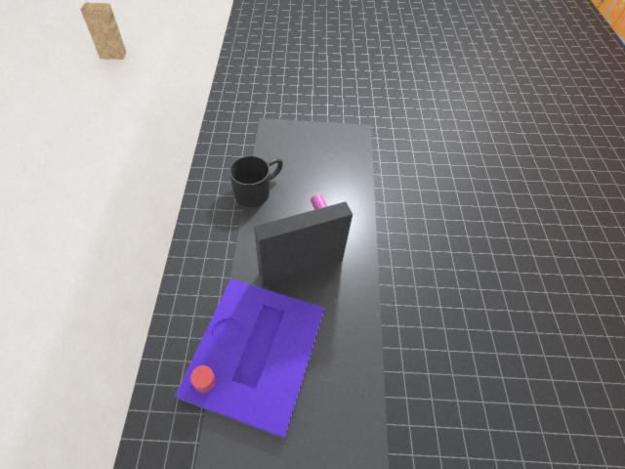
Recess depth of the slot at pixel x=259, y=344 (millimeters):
11
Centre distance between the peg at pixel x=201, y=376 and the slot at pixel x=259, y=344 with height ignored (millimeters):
90
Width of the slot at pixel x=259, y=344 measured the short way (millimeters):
36
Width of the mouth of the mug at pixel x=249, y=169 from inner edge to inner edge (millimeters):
67
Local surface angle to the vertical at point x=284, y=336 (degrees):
90
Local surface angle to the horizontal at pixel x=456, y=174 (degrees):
0
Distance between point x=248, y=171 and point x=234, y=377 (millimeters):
375
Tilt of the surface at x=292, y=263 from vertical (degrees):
0
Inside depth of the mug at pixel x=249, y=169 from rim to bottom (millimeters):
58
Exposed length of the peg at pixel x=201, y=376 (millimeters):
21
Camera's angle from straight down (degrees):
35
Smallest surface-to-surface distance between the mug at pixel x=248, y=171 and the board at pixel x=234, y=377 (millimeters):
157
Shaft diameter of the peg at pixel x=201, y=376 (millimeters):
29
